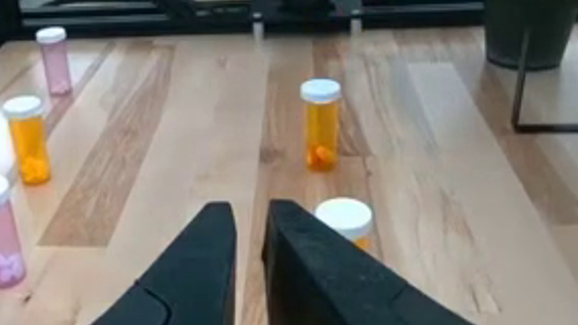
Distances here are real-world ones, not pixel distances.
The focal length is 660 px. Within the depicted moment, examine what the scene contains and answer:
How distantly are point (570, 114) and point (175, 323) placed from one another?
548 millimetres

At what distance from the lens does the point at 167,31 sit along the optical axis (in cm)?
75.3

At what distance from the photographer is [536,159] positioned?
0.494 m

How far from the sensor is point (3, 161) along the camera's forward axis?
497 millimetres

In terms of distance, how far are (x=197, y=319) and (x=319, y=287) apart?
0.018 metres

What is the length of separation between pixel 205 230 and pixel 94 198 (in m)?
0.380

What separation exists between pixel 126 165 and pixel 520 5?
0.366 meters

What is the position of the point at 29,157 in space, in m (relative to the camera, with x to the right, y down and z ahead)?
(-0.189, -0.003, 0.458)

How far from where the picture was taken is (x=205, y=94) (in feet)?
1.971

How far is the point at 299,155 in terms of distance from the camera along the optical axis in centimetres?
50.1

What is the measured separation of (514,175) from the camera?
47.5 centimetres

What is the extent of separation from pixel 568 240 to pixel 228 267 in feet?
1.222

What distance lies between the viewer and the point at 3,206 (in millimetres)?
348

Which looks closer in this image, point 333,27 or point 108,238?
point 108,238

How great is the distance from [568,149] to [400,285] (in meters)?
0.471

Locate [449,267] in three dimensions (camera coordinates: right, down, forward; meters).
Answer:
(0.087, 0.058, 0.389)

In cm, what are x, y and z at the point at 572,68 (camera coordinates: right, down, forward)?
(25.7, -8.8, 64.1)

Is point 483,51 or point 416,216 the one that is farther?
point 483,51

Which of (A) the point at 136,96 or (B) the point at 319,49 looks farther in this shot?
(B) the point at 319,49

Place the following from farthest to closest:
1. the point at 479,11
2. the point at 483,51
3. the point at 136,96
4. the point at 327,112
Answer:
the point at 479,11 > the point at 483,51 > the point at 136,96 > the point at 327,112

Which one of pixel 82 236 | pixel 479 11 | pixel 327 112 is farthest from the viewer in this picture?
pixel 479 11

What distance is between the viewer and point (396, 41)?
71.3 centimetres

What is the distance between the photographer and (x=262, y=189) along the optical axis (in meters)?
0.458
